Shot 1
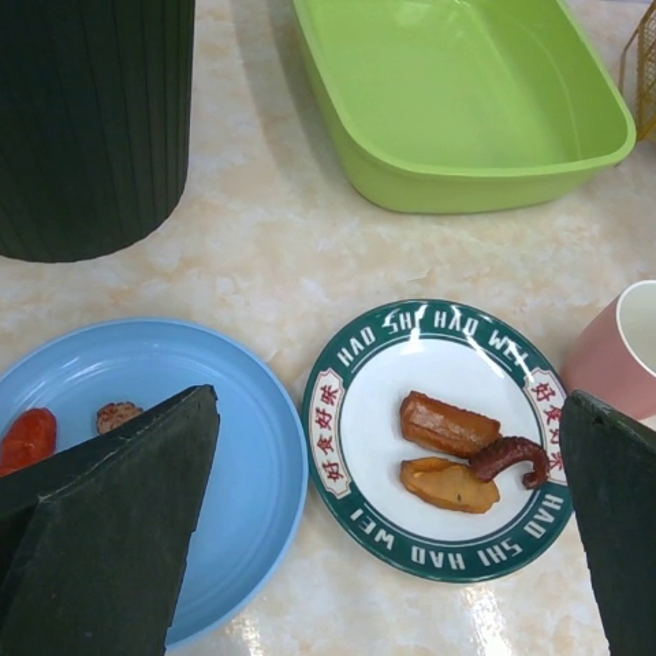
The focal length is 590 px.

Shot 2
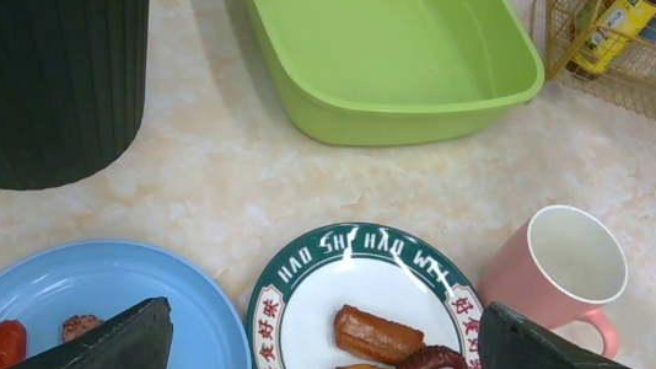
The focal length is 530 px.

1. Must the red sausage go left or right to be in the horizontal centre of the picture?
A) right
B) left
A) right
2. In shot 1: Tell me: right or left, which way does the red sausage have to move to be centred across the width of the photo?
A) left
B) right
A) left
